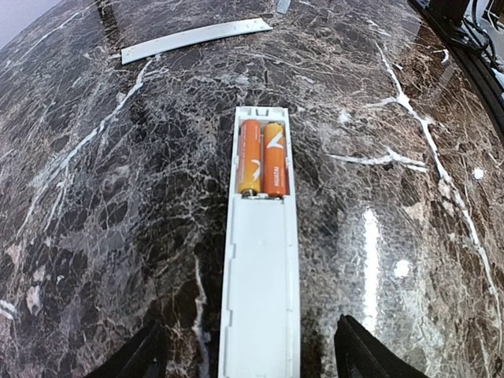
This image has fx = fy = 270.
The displacement from the fingertips to the white strip located at (x=254, y=25) in the end-effector frame is 0.006 m to the right, 0.143 m up and 0.227 m forward.
